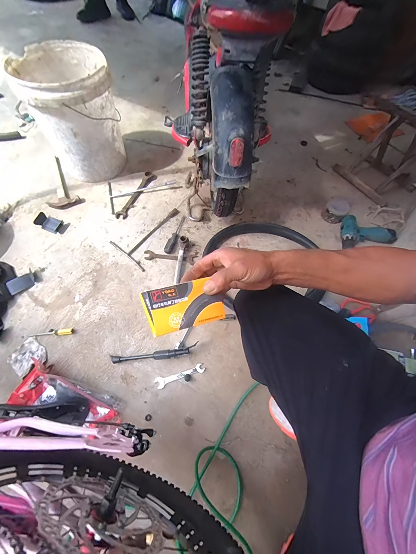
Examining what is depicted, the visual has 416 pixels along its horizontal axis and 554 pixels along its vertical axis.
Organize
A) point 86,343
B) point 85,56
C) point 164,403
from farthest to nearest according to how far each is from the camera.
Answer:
point 85,56 → point 86,343 → point 164,403

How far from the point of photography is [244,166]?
2.067 feet

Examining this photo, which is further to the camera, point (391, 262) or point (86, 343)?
point (86, 343)

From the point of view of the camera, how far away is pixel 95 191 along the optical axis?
39.78 inches

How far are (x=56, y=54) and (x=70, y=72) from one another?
59mm

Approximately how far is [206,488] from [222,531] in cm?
26.6

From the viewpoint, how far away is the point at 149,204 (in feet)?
3.25

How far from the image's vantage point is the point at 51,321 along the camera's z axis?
76.9cm

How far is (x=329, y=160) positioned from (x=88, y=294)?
133.2 centimetres

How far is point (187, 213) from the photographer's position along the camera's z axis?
97.0cm

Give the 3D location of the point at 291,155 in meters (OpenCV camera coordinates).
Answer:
(0.431, -0.627, 1.225)

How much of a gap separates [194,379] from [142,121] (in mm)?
1356

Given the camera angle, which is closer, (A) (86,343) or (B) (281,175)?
(A) (86,343)

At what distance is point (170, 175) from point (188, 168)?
0.09 metres

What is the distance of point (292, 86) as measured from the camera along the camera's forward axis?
153.5cm

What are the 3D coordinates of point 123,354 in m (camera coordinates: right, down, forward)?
(-0.274, 0.252, 0.718)

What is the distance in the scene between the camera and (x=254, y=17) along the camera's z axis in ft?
1.38

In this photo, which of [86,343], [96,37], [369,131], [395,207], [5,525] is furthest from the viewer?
[96,37]

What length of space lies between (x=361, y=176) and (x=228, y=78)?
2.873 feet

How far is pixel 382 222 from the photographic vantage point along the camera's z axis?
1066mm

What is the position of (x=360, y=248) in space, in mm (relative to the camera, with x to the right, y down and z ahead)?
(245, -44, 379)

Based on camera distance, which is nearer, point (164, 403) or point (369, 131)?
point (164, 403)

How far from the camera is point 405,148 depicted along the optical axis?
109.8 centimetres
